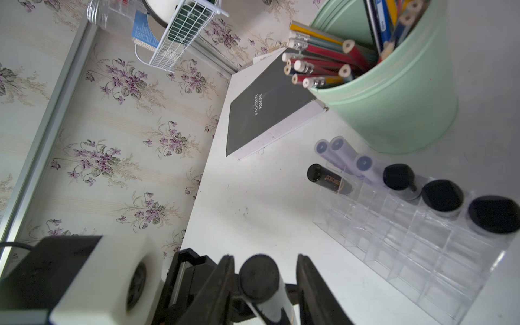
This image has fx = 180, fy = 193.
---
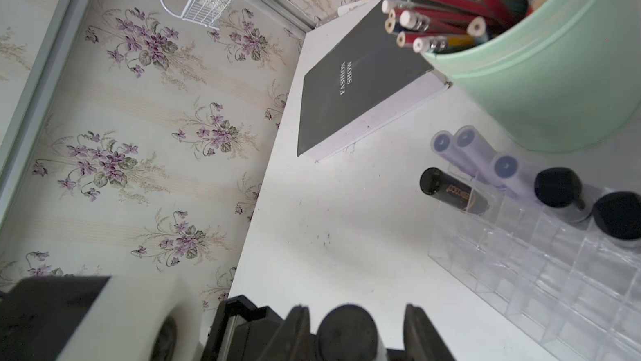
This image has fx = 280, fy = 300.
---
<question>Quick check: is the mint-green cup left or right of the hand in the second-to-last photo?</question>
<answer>right</answer>
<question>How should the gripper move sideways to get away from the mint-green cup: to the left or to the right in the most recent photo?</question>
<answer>left</answer>
